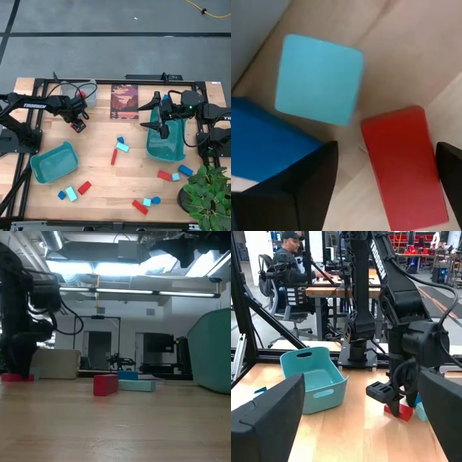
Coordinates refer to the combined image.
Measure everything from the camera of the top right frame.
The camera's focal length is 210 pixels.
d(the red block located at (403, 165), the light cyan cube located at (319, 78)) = 2.3 inches
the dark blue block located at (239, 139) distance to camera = 3.9 inches
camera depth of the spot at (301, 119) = 4.6 inches
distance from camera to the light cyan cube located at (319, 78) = 3.1 inches
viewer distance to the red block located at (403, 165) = 3.9 inches
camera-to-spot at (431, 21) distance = 4.0 inches
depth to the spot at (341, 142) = 4.5 inches
